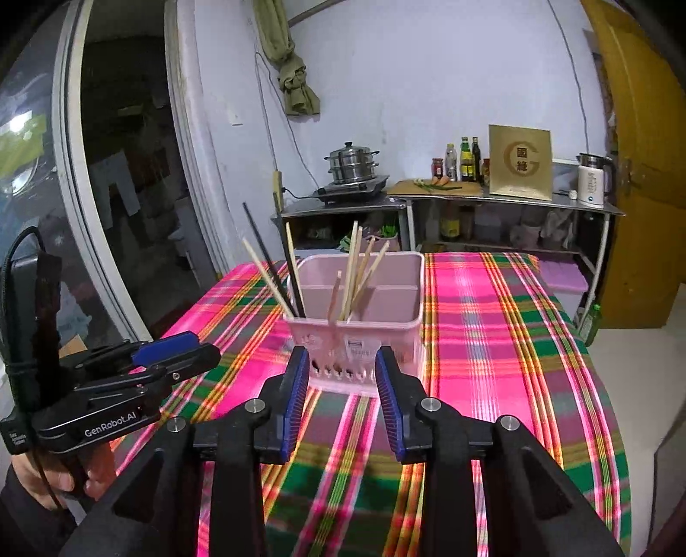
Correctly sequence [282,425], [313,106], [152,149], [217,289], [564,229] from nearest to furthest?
1. [282,425]
2. [217,289]
3. [564,229]
4. [313,106]
5. [152,149]

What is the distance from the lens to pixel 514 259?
51.8 cm

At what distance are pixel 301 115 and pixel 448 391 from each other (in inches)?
71.38

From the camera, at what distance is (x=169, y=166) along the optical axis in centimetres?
233.1

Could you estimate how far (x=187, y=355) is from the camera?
0.15 meters

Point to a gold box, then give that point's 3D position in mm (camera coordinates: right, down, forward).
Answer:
(521, 162), at (733, -486, 839)

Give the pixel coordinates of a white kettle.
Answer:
(595, 180)

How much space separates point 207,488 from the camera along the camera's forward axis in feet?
0.63

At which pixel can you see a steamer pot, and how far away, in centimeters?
(352, 164), 129.3 centimeters

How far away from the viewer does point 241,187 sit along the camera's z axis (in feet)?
3.97

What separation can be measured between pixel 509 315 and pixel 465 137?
130.9 cm

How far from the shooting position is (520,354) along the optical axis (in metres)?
0.29

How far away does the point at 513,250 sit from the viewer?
1.26 metres

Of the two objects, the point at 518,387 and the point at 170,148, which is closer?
the point at 518,387

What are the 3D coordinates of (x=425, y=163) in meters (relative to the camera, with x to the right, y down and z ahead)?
(0.491, -0.685, 1.419)

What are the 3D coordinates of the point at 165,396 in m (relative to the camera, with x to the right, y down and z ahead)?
(-0.102, 0.067, 0.117)

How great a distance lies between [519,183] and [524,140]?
192 mm

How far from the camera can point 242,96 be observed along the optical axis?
43.01 inches

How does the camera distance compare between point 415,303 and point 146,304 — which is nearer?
point 415,303

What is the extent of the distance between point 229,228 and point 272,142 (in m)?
0.56
